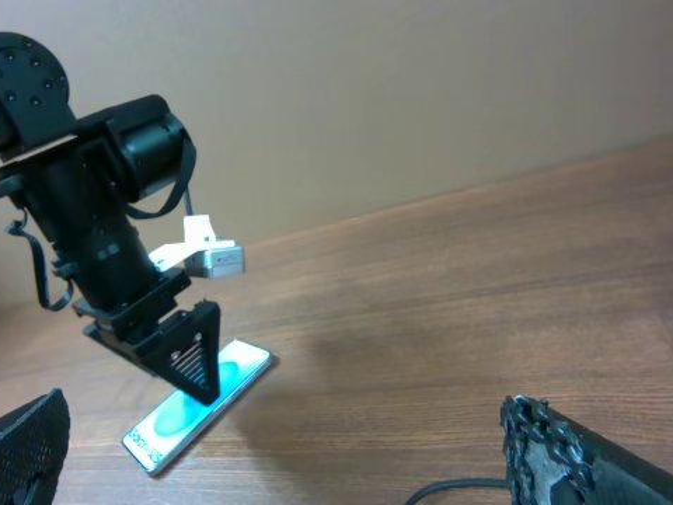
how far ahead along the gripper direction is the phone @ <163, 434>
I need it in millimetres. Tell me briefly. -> 217 mm or so.
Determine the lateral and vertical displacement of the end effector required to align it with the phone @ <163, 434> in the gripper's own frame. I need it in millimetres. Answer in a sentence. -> Slide 110 mm left and 234 mm down.
